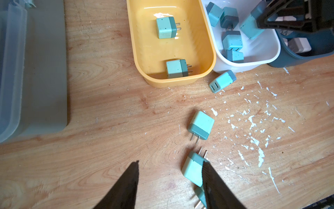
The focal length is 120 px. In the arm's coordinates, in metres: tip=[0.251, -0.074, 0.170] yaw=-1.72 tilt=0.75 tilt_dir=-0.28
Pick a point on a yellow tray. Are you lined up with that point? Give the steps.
Yellow tray: at (180, 45)
Where the gripper would land, going straight down: (160, 148)
Offset right in the image: about 0.049 m
Offset up in the image: about 0.238 m
Image right, in the arm's axes = (cos(yaw), sin(yaw)) = (cos(-1.72), sin(-1.72)) = (-0.149, -0.989)
Image up, in the arm's axes = (-sin(yaw), cos(yaw)) = (0.989, -0.149)
Move = offset right * image right + offset up * image up = 0.049 * (-0.149, -0.989) + 0.238 * (0.989, -0.149) = (0.228, -0.084) m
New position = tip + move = (0.251, -0.074) + (0.228, -0.084) = (0.479, -0.158) m
Length of the move = sqrt(0.228^2 + (-0.084)^2) = 0.243 m
Lined up (within 0.02 m)? 0.243 >= 0.02, so no
